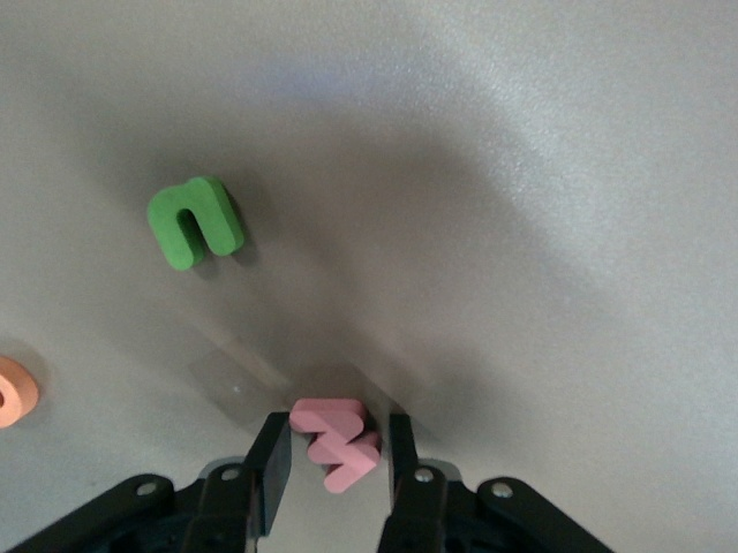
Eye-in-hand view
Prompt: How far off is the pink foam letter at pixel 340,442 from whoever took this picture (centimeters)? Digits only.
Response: 15.1

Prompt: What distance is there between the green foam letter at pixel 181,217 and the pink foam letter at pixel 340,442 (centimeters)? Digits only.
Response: 8.9

